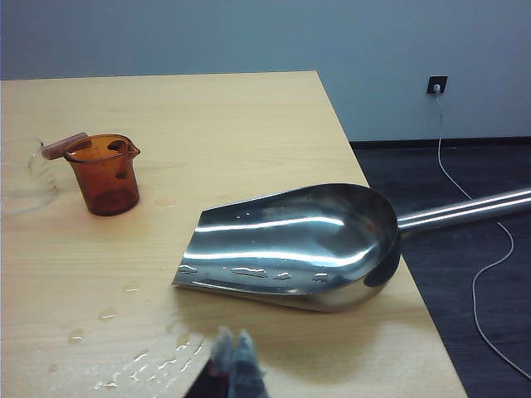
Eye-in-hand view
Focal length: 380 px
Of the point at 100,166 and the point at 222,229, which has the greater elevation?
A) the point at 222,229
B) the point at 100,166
B
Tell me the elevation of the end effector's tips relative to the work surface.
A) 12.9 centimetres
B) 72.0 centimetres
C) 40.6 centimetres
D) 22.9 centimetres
A
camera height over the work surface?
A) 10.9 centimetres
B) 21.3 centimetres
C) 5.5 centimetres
B
